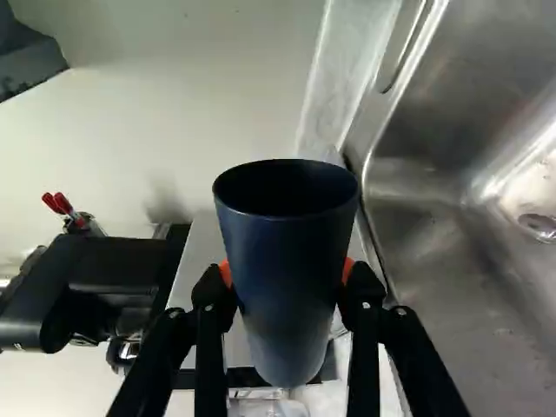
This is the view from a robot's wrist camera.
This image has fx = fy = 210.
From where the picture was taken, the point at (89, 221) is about 53.6 cm away.
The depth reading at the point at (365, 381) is 8.6 cm.
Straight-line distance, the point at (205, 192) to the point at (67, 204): 30.4 cm.
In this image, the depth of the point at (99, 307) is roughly 48.6 cm.
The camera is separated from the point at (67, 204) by 46.8 cm.
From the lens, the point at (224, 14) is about 31.6 cm away.
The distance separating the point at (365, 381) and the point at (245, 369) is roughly 34.0 cm.
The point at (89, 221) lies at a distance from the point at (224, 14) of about 57.5 cm.
